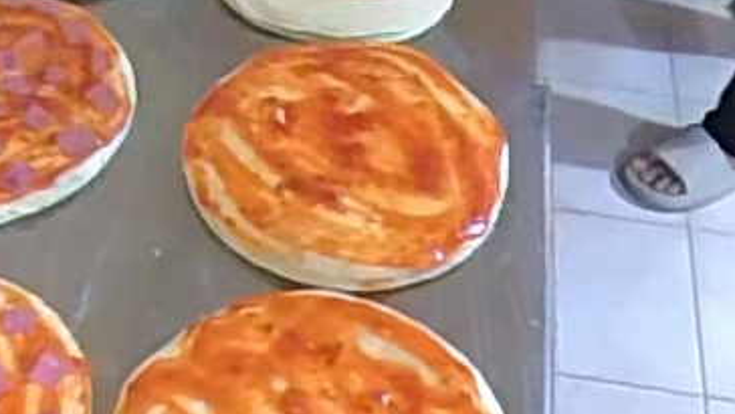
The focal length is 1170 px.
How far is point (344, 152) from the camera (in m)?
0.73
